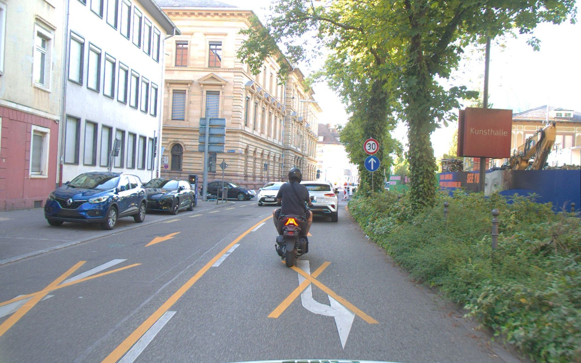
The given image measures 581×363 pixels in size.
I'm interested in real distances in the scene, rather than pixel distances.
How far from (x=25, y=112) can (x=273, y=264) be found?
13.2m

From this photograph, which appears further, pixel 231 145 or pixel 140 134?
pixel 231 145

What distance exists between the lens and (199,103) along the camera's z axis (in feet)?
152

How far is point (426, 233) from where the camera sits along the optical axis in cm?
860

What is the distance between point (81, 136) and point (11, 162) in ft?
18.3

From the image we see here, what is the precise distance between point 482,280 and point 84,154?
20.9 meters

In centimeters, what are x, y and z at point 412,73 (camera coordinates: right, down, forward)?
(268, -228, 1115)

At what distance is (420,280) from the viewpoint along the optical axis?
7.36 metres

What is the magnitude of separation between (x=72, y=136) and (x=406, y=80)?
1662cm

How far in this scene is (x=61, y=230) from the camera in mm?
13513

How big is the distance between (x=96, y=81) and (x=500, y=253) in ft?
72.5

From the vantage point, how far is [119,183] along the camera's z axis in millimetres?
15185

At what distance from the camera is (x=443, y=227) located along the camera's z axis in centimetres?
869

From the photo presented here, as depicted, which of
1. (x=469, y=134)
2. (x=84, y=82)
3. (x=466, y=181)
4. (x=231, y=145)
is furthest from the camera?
(x=231, y=145)

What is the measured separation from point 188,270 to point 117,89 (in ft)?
67.4

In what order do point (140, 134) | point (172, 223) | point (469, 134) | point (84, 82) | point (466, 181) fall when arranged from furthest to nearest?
point (140, 134)
point (84, 82)
point (466, 181)
point (172, 223)
point (469, 134)

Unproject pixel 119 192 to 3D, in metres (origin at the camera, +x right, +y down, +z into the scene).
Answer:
(-5.32, 0.39, 14.80)

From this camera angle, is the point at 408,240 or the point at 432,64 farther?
the point at 432,64

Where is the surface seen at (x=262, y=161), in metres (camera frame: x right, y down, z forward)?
(-3.81, -1.90, 56.27)

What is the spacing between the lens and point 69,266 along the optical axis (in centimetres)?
862

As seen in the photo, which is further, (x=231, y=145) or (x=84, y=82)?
(x=231, y=145)

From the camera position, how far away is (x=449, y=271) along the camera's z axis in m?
6.87

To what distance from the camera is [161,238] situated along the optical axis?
502 inches
